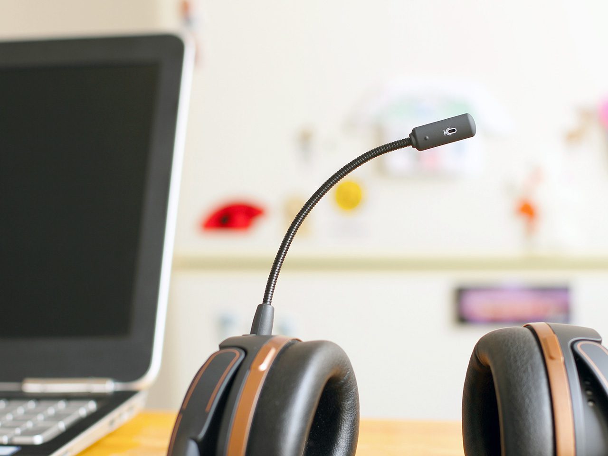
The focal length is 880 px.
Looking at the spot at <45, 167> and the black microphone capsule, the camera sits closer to the black microphone capsule.
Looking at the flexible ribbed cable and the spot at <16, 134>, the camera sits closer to the flexible ribbed cable.
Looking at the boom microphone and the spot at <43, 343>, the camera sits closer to the boom microphone.
